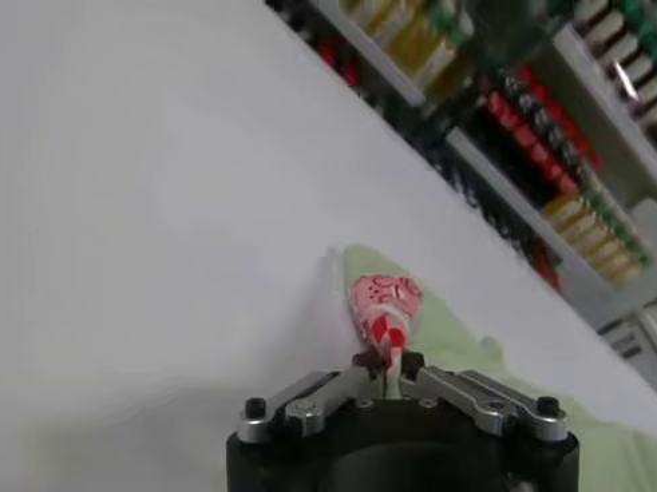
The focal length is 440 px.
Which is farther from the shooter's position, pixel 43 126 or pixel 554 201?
pixel 554 201

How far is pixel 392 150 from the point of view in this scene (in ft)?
1.556

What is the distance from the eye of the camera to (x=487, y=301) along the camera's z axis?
411 mm

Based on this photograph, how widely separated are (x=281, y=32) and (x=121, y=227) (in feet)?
1.091

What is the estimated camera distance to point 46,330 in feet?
0.469

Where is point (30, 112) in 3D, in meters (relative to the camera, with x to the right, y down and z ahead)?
(-0.120, -0.054, 0.187)

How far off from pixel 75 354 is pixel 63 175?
75mm

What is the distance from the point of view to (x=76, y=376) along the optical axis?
0.142 meters

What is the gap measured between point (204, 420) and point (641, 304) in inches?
64.16

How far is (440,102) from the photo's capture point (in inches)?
43.67

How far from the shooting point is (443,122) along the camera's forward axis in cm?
111.6

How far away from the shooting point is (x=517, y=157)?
1.262 m

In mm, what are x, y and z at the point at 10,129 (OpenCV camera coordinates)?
(-121, -44, 177)

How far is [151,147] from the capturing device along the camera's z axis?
22.4 centimetres

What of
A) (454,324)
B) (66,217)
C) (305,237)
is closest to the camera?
(66,217)

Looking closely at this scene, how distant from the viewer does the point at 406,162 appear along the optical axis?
479 mm

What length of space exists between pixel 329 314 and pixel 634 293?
1566mm

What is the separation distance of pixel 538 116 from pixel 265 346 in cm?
123.9

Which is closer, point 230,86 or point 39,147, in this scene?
point 39,147

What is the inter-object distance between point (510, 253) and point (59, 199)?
1.698 feet

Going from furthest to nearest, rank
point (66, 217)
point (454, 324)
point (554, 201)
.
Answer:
point (554, 201), point (454, 324), point (66, 217)

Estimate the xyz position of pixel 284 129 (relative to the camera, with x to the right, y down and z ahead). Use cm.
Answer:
(-3.2, -8.6, 33.0)

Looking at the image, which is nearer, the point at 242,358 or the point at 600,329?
the point at 242,358
